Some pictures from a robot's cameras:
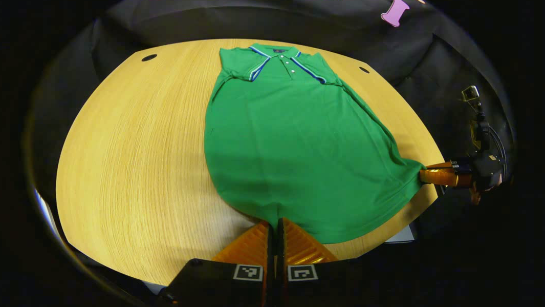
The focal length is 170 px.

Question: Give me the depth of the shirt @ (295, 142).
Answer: roughly 23.3 cm

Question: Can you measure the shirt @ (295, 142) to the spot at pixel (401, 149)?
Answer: roughly 27.0 cm

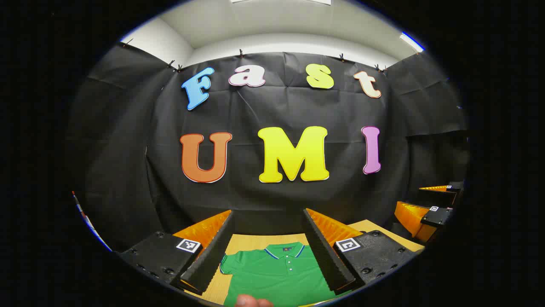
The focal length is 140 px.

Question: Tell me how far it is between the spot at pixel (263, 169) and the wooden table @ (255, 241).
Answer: roughly 42.0 cm

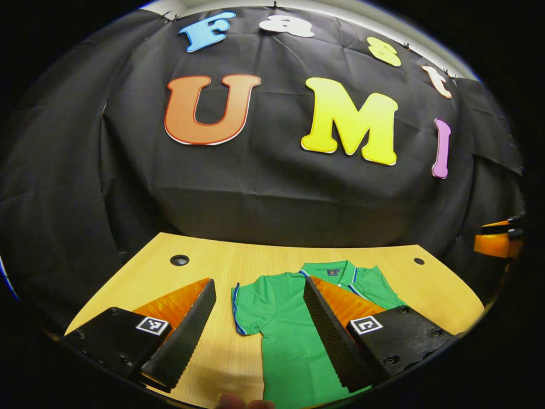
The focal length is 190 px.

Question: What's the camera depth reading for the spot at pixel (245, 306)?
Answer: roughly 31.2 cm

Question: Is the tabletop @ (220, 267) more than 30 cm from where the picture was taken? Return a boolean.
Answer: true

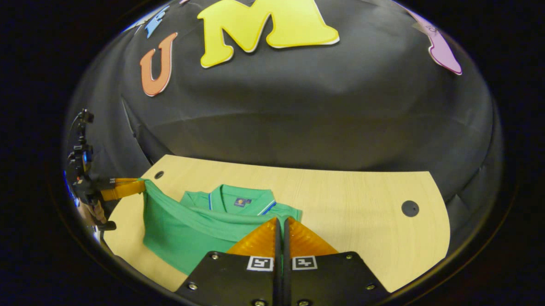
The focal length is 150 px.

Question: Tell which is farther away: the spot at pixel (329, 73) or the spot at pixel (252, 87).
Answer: the spot at pixel (252, 87)

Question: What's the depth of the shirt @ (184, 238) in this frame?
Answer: roughly 23.4 cm

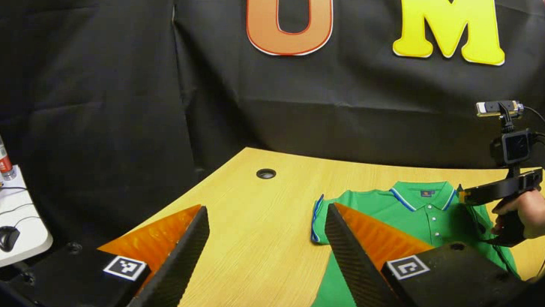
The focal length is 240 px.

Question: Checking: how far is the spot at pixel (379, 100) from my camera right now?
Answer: roughly 59.9 cm

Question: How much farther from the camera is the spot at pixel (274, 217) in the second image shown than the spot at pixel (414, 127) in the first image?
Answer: 25.4 cm

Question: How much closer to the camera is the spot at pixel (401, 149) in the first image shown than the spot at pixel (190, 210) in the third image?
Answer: 25.7 cm

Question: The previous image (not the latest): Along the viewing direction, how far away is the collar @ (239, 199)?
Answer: roughly 34.2 cm

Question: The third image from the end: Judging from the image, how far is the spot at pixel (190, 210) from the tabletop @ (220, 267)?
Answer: roughly 23.8 cm

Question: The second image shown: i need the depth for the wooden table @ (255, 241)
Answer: roughly 55.4 cm

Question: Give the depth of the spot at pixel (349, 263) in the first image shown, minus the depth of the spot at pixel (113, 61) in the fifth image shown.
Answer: -46.1 cm

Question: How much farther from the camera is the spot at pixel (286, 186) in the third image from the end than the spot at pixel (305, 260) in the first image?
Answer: 46.5 cm

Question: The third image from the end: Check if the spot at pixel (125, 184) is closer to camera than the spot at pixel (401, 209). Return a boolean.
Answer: true

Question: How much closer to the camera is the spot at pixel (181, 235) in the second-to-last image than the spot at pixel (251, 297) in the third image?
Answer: 10.4 cm

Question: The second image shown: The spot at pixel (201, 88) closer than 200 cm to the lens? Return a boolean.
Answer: true

